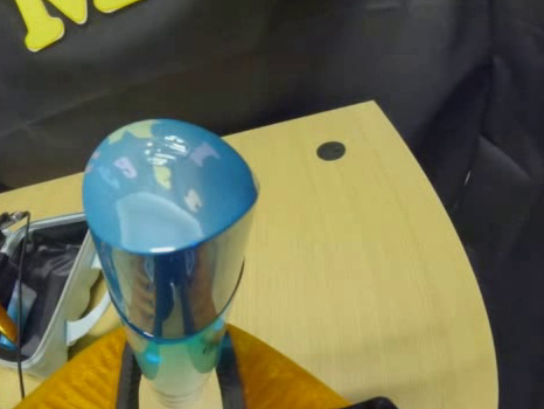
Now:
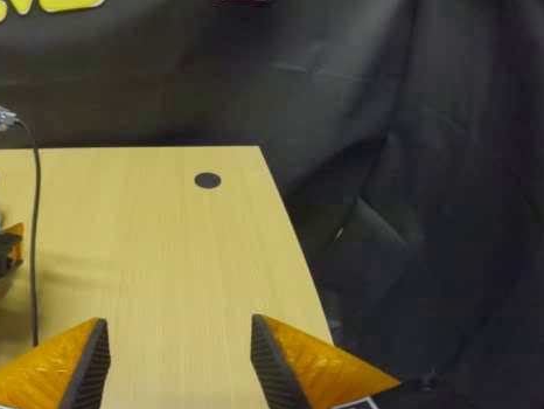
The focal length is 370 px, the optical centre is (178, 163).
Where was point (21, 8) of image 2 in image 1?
[78, 18]
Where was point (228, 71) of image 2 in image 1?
[318, 26]
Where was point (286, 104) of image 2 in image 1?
[391, 48]
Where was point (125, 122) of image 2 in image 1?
[228, 106]
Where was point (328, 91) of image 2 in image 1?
[428, 24]
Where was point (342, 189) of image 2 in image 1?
[463, 129]
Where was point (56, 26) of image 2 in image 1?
[121, 25]
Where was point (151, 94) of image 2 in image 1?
[245, 69]
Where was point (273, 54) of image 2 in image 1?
out of view
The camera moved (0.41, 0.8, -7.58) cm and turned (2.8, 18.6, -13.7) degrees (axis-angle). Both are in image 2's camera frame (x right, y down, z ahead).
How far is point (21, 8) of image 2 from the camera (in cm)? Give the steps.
In image 1: (78, 18)
Lens distortion: too large to triangulate
Depth by eye ≈ 69.1 cm
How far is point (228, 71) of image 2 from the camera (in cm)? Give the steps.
In image 1: (318, 26)
Lens distortion: too large to triangulate
Depth by eye ≈ 79.1 cm
